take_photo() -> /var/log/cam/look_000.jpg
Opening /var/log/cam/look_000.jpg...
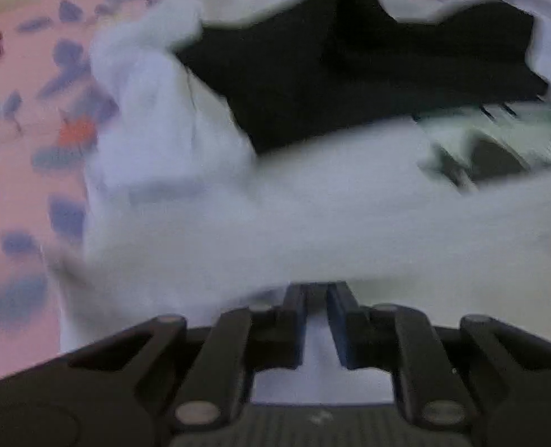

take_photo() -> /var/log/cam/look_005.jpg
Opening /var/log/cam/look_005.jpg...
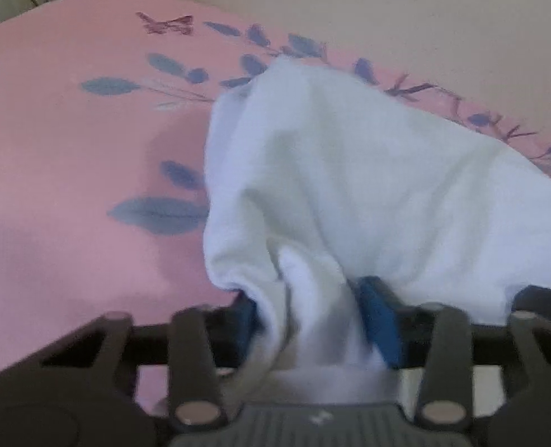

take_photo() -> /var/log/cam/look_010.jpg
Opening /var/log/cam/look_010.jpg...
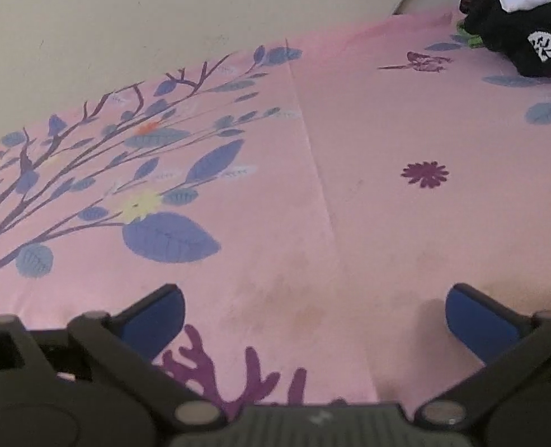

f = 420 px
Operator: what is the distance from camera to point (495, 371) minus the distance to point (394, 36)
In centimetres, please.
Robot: -35.7 centimeters
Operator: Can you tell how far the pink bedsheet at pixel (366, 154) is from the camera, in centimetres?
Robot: 24.5 centimeters
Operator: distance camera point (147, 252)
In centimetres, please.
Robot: 21.6 centimeters
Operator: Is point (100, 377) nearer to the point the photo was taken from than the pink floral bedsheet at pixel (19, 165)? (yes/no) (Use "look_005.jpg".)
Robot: Yes
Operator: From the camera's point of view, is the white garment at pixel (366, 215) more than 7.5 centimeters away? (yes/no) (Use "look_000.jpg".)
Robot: Yes
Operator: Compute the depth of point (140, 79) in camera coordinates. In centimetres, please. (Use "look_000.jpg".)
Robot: 19.6 centimeters
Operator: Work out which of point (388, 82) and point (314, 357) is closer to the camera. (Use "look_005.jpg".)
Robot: Point (314, 357)
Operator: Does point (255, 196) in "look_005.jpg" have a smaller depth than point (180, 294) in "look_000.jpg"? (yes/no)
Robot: Yes
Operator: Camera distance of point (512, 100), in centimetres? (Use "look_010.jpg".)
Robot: 25.9 centimeters
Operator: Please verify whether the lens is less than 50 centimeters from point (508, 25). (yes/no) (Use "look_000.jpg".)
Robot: Yes
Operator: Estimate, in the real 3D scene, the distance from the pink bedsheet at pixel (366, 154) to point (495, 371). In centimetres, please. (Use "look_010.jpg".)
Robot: 19.1 centimeters
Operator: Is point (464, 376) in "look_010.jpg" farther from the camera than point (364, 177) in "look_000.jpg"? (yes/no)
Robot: No
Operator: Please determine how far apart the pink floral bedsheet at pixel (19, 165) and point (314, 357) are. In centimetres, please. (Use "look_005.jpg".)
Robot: 17.1 centimeters
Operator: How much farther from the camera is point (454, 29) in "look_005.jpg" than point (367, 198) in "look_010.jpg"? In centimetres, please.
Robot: 17.0 centimeters
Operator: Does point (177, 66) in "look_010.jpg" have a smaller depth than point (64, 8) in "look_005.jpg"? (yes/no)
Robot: No
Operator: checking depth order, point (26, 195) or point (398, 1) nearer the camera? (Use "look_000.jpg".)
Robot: Point (26, 195)
